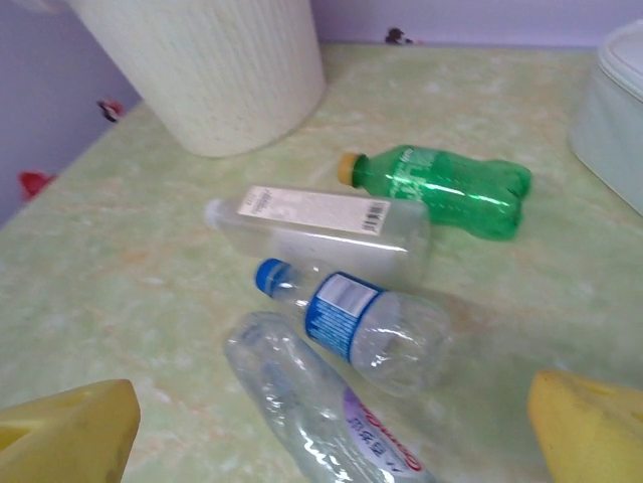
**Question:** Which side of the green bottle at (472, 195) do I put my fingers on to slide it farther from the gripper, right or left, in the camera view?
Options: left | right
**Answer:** left

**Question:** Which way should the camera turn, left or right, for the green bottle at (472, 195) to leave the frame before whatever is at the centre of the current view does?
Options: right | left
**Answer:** left

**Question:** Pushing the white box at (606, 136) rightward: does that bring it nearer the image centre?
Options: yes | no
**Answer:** no

